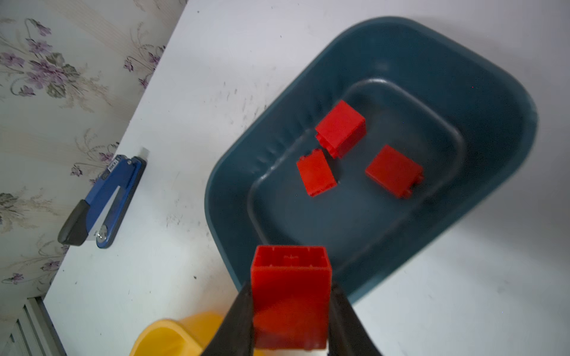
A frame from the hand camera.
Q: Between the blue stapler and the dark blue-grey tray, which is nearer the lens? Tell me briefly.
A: Closer: the dark blue-grey tray
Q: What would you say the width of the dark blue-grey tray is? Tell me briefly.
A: Probably around 16.3 centimeters.
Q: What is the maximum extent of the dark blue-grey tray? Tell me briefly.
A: Somewhere around 24.4 centimeters.
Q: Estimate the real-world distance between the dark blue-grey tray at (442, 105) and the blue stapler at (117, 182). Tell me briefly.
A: Approximately 45.1 centimeters.
